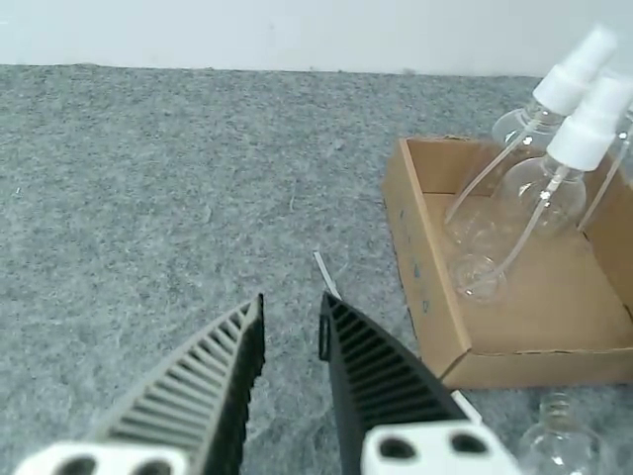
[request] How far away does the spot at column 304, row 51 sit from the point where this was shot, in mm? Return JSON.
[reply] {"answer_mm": 433}
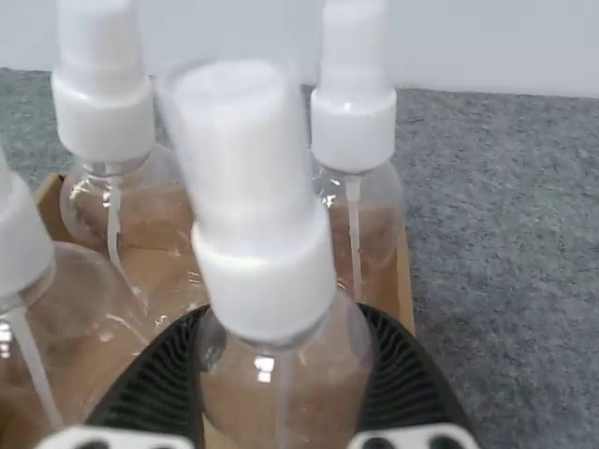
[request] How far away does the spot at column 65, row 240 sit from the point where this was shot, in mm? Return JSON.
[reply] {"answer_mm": 199}
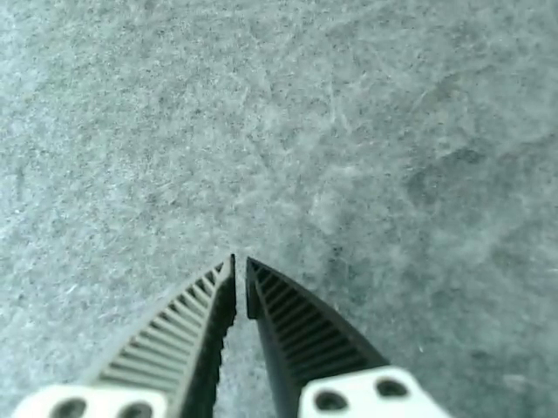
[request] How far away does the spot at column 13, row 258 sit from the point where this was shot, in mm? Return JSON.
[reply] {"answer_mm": 175}
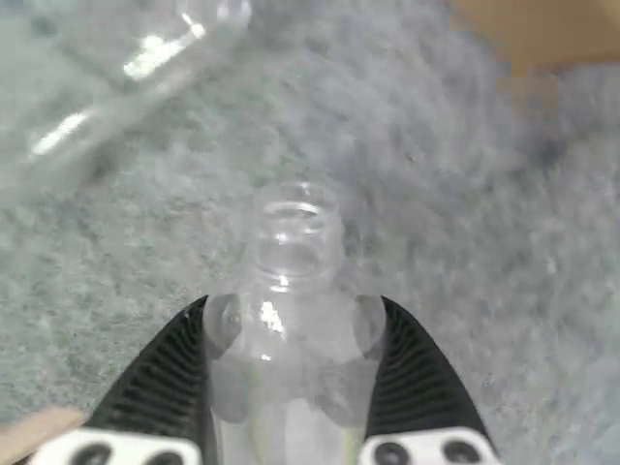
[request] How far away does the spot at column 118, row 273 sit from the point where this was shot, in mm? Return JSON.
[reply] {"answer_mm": 152}
